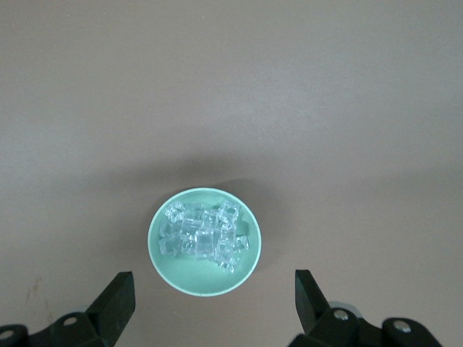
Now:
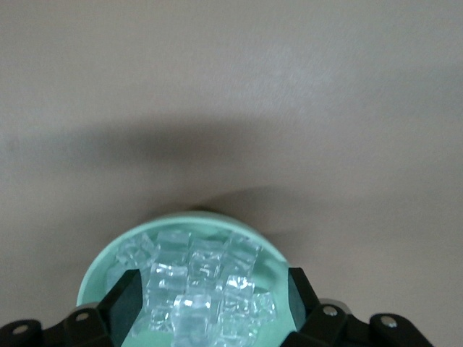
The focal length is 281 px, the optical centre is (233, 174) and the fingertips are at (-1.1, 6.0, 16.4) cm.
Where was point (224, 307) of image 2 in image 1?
[220, 240]
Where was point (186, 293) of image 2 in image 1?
[201, 229]
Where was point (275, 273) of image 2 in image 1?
[248, 224]
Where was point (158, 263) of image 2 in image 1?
[186, 218]
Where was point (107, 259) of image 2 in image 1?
[160, 215]
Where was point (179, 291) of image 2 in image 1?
[197, 229]
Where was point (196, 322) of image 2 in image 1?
[207, 240]
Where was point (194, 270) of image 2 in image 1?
[204, 220]
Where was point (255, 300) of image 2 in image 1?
[238, 240]
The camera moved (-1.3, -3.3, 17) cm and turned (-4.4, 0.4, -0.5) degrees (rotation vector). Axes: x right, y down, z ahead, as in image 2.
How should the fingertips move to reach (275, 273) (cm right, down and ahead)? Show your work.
In image 1: (248, 224)
Lens distortion: small
Without the rotation = (248, 224) rotated by (4.4, -0.4, 0.5) degrees = (246, 202)
Shift in y = 202 - 273 = -71 px
Pixels from centre = 202 - 174 = 28 px
Depth = (focal length * move down - pixels from centre * move ahead) / shift = (281 * (-3.3) - 28 * 17) / (-71) = (-927.3 - 476) / (-71) = -1403.3 / (-71) = 19.8 cm
Right of the camera = (x - centre x) * depth / focal length = (275 - 233) * 19.8 / 281 = 3.0 cm
Down from the camera = (y - centre y) * depth / focal length = (273 - 174) * 19.8 / 281 = 7.0 cm
From the fingertips = (right, down, depth) - fingertips = (3.0, 7.0, 19.8) - (-1.1, 6.0, 16.4) = (4.1, 1.0, 3.4) cm
Between the fingers? no
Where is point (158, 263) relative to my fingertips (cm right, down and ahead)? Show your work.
In image 1: (186, 218)
Lens distortion: small
Without the rotation = (186, 218) rotated by (4.4, -0.4, 0.5) degrees = (184, 196)
Shift in y = 196 - 263 = -67 px
Pixels from centre = 196 - 174 = 22 px
Depth = (focal length * move down - pixels from centre * move ahead) / shift = (281 * (-3.3) - 22 * 17) / (-67) = (-927.3 - 374) / (-67) = -1301.3 / (-67) = 19.4 cm
Right of the camera = (x - centre x) * depth / focal length = (158 - 233) * 19.4 / 281 = -5.2 cm
Down from the camera = (y - centre y) * depth / focal length = (263 - 174) * 19.4 / 281 = 6.1 cm
From the fingertips = (right, down, depth) - fingertips = (-5.2, 6.1, 19.4) - (-1.1, 6.0, 16.4) = (-4.1, 0.1, 3.0) cm
Between the fingers? no
